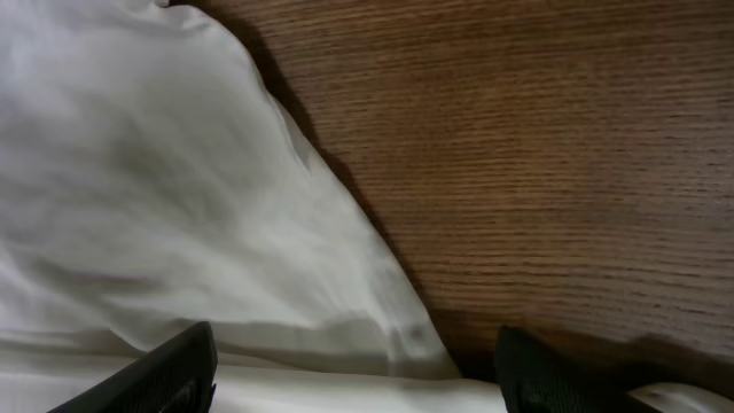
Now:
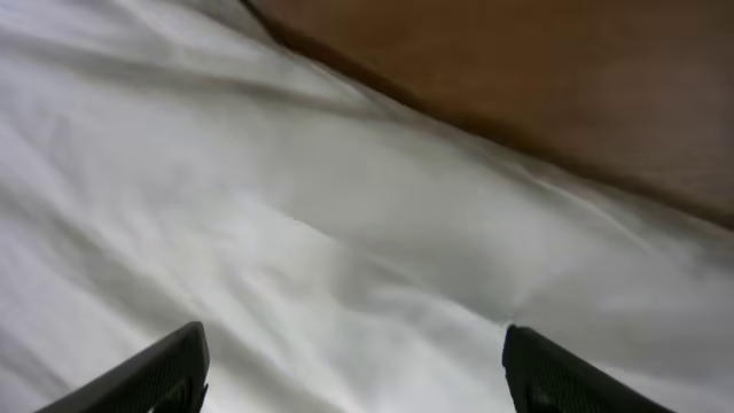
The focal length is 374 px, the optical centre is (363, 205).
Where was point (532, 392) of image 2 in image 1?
on the gripper
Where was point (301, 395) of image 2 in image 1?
out of view
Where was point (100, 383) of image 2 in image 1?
on the gripper
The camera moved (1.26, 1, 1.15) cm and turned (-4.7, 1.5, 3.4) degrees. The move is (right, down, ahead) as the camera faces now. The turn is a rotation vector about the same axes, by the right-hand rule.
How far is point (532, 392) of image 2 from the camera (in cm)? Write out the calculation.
In image 1: it moves with the camera, so can't triangulate
Depth by eye ≈ 8.2 cm
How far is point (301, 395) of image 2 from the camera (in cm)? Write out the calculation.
In image 1: out of view, so can't triangulate
Depth by eye ≈ 15.8 cm
